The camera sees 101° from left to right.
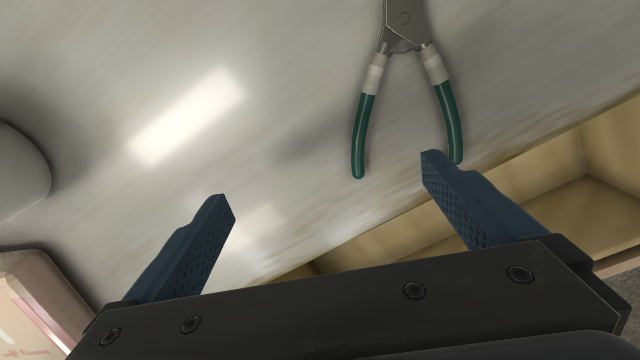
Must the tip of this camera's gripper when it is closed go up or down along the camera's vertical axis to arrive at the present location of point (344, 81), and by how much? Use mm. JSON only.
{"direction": "up", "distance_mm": 70}

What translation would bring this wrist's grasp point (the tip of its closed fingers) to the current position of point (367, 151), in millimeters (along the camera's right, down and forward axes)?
(35, -26, 49)

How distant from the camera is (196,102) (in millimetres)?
186

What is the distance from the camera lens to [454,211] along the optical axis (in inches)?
4.27

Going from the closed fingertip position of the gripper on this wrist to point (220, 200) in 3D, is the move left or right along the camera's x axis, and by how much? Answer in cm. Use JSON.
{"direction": "left", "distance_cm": 5.6}

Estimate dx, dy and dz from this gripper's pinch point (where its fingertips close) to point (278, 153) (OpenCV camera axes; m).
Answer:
(-0.033, -0.025, 0.050)

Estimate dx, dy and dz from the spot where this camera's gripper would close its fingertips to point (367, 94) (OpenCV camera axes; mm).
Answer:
(30, -60, 21)

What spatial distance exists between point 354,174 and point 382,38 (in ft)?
0.30

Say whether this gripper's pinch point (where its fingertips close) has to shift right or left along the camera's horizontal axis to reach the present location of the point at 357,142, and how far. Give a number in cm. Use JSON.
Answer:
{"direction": "right", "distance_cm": 2.5}

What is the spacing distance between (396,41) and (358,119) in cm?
5.1

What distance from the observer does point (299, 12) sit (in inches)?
6.35

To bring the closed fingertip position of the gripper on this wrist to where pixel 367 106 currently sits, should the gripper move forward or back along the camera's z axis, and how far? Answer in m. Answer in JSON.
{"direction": "forward", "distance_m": 0.024}

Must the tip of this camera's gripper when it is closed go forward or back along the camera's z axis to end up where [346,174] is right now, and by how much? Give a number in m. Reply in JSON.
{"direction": "forward", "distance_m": 0.058}

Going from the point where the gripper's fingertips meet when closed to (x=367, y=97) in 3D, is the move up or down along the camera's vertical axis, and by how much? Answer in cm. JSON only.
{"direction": "up", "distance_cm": 5.8}

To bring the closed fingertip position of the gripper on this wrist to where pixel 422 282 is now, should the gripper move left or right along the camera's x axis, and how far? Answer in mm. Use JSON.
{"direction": "right", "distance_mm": 21}

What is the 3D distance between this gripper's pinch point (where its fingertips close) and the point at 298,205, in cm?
7.6

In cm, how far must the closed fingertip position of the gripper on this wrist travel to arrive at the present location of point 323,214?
8.0

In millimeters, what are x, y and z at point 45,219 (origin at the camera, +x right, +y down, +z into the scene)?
(-239, 34, 233)

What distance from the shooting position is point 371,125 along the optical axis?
0.631 ft
